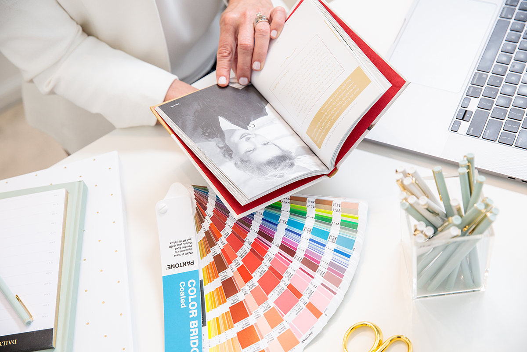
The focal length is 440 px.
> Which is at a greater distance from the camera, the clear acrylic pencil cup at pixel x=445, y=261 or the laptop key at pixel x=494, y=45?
The laptop key
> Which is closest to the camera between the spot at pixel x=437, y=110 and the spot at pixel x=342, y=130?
The spot at pixel x=342, y=130
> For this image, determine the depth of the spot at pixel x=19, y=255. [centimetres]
51.8 cm
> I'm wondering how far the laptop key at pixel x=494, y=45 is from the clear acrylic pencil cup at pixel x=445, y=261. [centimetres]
36.0 cm
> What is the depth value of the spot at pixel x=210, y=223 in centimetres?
52.8 cm
